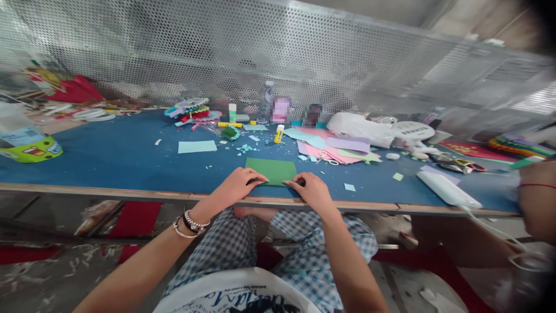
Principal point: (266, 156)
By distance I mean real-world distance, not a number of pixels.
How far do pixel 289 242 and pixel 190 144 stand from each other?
3.331 ft

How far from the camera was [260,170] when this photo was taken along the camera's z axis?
0.375 m

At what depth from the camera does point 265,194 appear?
0.316m

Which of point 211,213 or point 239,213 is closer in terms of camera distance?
point 211,213

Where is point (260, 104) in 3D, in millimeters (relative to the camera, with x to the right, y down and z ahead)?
(-31, -333, 662)

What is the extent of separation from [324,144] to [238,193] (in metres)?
0.451

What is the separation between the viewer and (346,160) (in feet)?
1.602

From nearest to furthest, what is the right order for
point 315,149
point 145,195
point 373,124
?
1. point 145,195
2. point 315,149
3. point 373,124

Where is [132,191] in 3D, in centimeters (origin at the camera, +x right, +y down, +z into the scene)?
(-26.9, 9.5, 27.3)

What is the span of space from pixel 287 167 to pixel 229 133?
11.04 inches

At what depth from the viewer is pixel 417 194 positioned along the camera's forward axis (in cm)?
39.6

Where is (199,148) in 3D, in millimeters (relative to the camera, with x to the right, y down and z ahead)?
(-212, -31, 428)

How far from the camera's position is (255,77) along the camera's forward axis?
58.9cm

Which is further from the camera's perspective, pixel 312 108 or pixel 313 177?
pixel 312 108

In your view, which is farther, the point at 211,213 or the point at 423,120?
the point at 423,120

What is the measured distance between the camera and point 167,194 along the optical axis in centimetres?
28.4

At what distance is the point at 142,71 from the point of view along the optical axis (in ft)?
1.911

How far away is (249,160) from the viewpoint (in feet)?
1.356

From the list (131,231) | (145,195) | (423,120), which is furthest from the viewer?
(131,231)

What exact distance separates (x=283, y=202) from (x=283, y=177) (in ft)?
0.277

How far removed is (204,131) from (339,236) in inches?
22.62

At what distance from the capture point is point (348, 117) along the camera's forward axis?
1.956 ft

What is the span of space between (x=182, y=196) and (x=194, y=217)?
0.260 feet
